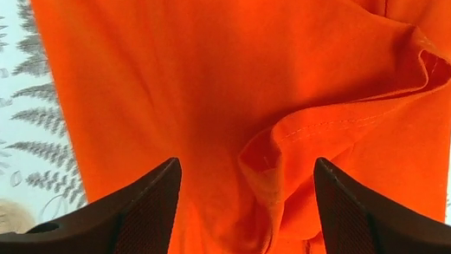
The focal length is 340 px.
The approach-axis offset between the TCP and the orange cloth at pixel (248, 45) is 6.3 cm.
